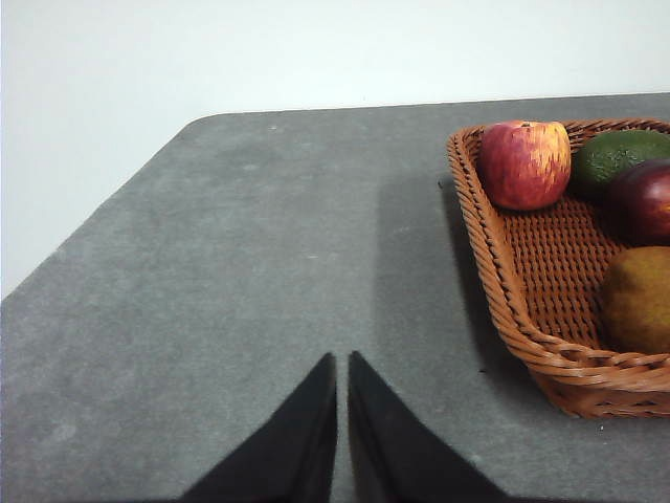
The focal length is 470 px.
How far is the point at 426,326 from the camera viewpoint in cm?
30.2

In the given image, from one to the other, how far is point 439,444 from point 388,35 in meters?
0.66

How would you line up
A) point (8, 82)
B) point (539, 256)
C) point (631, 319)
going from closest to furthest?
point (631, 319) < point (539, 256) < point (8, 82)

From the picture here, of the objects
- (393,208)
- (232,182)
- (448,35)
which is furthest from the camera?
(448,35)

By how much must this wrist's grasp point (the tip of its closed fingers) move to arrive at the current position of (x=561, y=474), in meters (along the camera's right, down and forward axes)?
(0.098, 0.071, 0.093)

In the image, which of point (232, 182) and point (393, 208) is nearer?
point (393, 208)

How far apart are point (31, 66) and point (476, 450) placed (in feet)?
2.63

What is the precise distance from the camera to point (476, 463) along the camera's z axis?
224mm

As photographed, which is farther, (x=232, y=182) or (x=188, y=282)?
(x=232, y=182)

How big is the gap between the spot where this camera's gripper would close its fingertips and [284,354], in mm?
174

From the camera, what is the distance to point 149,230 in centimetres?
43.5

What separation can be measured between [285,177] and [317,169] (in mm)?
39

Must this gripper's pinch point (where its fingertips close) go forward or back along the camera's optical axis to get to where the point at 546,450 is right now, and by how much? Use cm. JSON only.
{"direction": "forward", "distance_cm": 10.4}

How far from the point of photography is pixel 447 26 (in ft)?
2.10

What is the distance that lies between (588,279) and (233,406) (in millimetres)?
237

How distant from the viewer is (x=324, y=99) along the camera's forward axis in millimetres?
702

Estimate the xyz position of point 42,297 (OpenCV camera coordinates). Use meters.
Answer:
(-0.225, 0.034, 0.358)

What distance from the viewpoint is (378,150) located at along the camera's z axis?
1.855ft

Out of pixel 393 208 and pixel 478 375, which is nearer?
pixel 478 375

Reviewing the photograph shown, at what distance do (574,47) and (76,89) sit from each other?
2.362 ft

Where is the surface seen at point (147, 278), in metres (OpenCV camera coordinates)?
(-0.151, 0.020, 0.369)

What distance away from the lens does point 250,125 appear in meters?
0.70

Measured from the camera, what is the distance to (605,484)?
0.21 meters

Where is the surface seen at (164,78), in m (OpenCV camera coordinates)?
(-0.262, -0.257, 0.704)

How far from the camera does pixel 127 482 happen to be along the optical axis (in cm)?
22.7

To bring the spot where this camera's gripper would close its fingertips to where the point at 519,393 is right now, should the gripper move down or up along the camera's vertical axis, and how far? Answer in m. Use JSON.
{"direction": "down", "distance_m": 0.046}

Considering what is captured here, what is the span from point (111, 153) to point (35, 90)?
0.14 meters
